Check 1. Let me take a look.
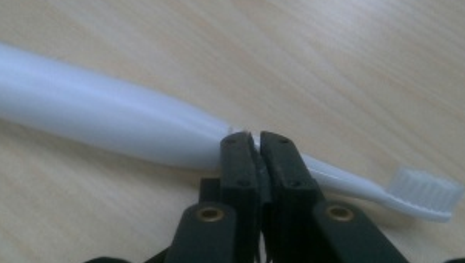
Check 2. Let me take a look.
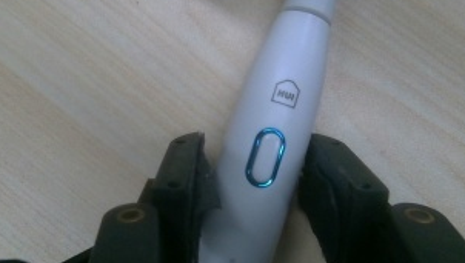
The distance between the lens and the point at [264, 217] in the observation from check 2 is 8.5 cm.
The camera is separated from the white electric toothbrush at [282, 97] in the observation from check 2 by 8.6 cm.
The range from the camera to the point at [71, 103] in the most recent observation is 11.8 cm.
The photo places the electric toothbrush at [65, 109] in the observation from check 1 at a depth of 9.0 cm.
